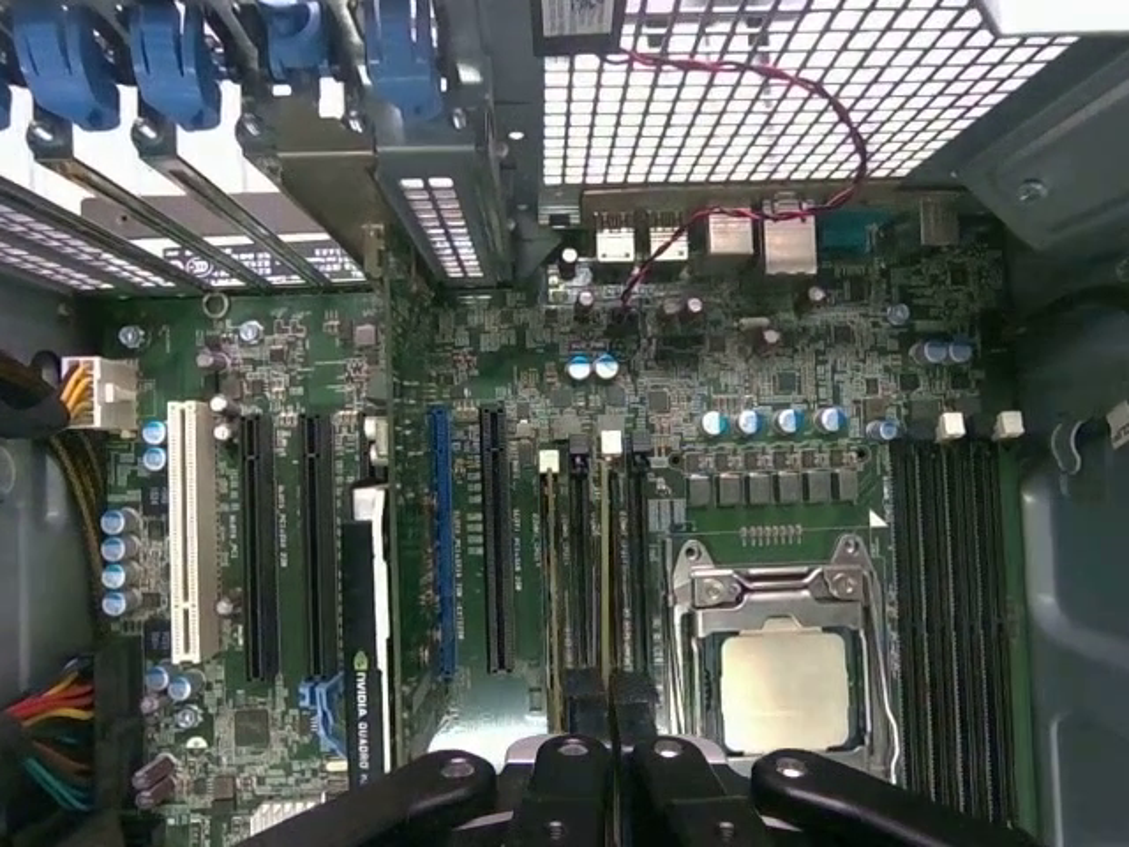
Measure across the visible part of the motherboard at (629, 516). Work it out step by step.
Real size ≈ 27.2 cm
Edges: (129, 564), (910, 490)
Apparent size = √((910 − 129)² + (564 − 490)²) = 784 px
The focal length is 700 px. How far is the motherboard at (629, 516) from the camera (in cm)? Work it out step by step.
Depth = focal length × real size / apparent size = 700 × 27.2 / 784 = 24.3 cm
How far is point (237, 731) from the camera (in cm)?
23.8
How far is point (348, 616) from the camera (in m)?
0.173
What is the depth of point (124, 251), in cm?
19.4
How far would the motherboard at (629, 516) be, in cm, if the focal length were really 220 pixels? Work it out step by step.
Depth = focal length × real size / apparent size = 220 × 27.2 / 784 = 7.6 cm
